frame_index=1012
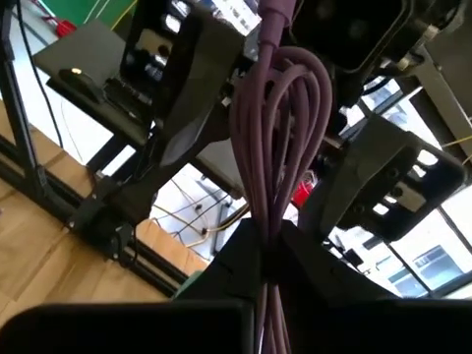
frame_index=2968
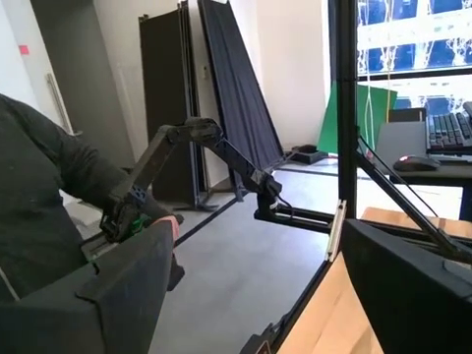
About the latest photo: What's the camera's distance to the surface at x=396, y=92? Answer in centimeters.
Depth: 334.8 centimeters.
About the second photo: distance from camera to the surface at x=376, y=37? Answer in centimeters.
It's about 329.8 centimeters away.
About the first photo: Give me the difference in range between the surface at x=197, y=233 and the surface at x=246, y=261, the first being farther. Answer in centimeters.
It's 250.6 centimeters farther away.
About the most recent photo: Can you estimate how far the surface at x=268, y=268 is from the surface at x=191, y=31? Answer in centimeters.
I get 216.1 centimeters.
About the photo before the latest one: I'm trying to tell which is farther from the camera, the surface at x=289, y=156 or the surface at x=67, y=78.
That's the surface at x=67, y=78.
